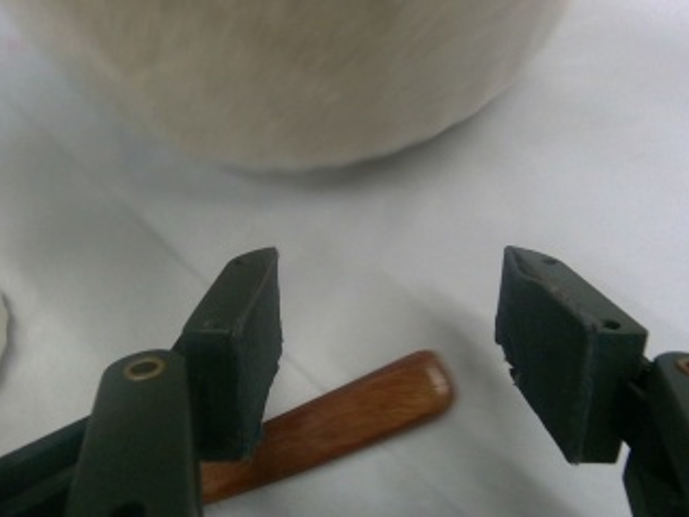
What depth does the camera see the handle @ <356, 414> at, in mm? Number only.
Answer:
113
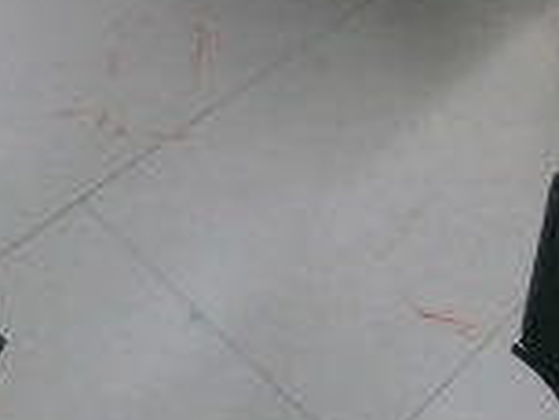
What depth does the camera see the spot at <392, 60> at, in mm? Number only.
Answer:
235
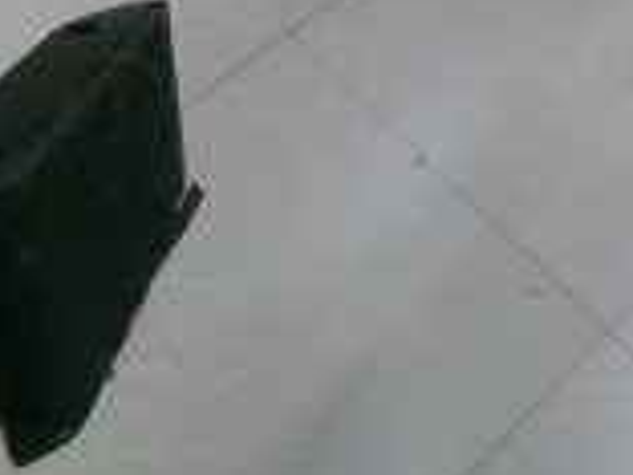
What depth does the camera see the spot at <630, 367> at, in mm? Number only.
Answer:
157
